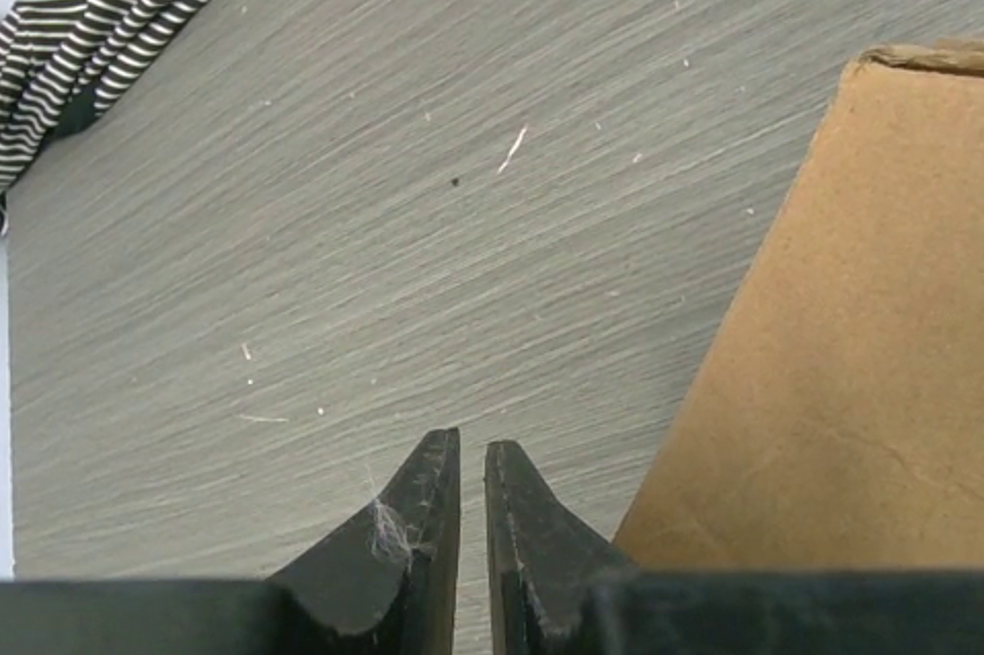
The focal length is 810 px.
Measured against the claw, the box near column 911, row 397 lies right.
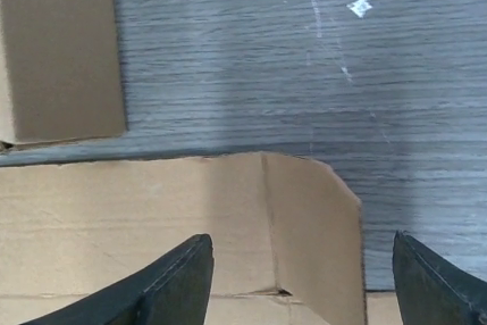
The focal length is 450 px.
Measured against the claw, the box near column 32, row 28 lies left.
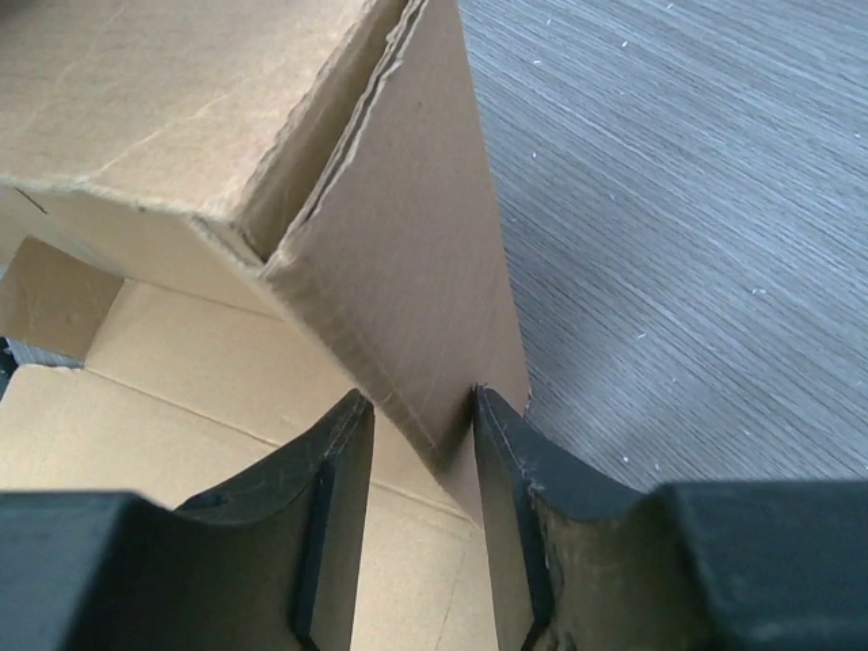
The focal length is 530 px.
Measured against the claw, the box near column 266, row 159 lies left.
